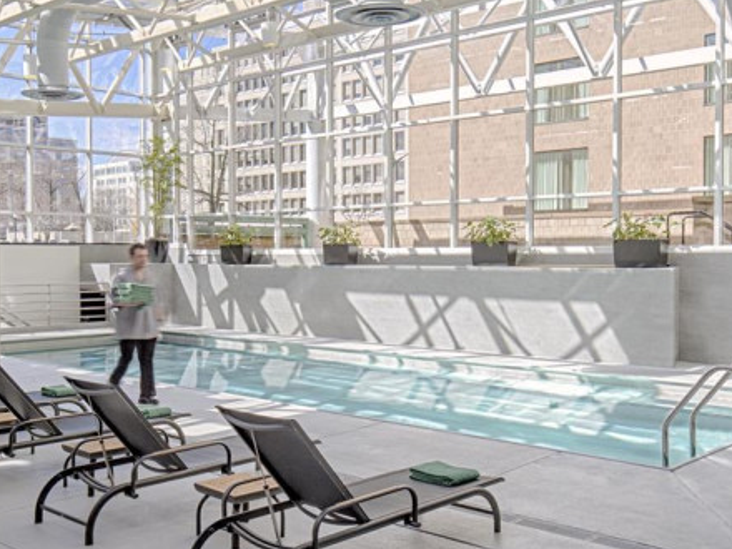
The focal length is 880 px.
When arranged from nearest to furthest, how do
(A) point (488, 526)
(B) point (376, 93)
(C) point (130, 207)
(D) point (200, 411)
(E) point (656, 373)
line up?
(A) point (488, 526)
(D) point (200, 411)
(E) point (656, 373)
(B) point (376, 93)
(C) point (130, 207)

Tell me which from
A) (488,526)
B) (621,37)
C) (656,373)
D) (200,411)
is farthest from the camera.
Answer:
(621,37)

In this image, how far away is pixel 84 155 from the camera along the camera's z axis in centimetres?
2301

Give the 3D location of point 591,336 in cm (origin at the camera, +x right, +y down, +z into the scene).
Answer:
(325, 90, 1270)

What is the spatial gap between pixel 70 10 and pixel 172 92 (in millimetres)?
7159

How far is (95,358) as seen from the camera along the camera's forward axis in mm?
14463

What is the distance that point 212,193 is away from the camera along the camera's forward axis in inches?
810

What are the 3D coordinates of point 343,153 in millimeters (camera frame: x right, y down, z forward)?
(-457, -2438, 17708)

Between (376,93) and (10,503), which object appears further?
(376,93)

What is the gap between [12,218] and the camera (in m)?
21.6

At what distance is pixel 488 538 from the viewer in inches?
191

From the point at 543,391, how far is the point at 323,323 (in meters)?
6.17

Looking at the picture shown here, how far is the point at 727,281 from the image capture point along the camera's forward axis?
12154mm

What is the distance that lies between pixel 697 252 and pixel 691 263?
0.19m

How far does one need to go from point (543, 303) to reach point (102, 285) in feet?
36.8

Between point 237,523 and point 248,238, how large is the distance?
14.7m

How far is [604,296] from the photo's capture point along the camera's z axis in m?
12.6

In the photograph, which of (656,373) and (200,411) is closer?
(200,411)

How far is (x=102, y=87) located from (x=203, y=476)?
1882cm

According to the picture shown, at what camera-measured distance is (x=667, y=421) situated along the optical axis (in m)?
6.42

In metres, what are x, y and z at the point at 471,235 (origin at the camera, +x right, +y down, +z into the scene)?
(1.75, -0.65, 14.59)

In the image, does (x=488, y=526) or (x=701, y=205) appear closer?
(x=488, y=526)

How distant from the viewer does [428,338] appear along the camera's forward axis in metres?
14.7
